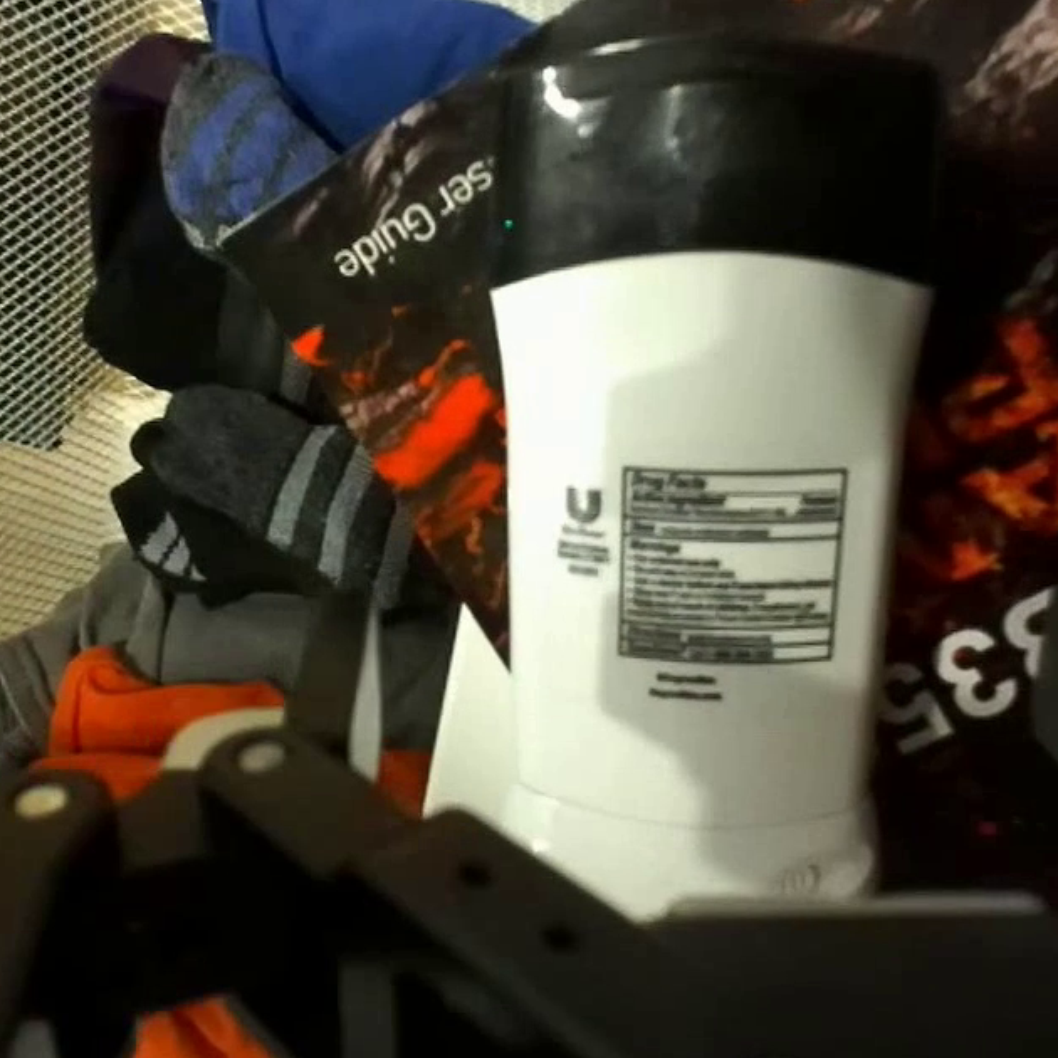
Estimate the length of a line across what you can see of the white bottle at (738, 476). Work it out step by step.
Actual size: about 6.2 cm
Endpoints: (508, 468), (898, 483)
Size in pixels = sqrt((898 - 508)^2 + (483 - 468)^2) = 390 px
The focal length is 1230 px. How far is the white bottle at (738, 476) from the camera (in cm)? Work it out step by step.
Distance = focal length * actual size / size in pixels = 1230 * 6.2 / 390 = 19.6 cm
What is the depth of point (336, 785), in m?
0.11
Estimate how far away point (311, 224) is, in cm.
21.1
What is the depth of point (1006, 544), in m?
0.21
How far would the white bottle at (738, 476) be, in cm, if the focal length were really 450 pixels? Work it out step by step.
Distance = focal length * actual size / size in pixels = 450 * 6.2 / 390 = 7.2 cm
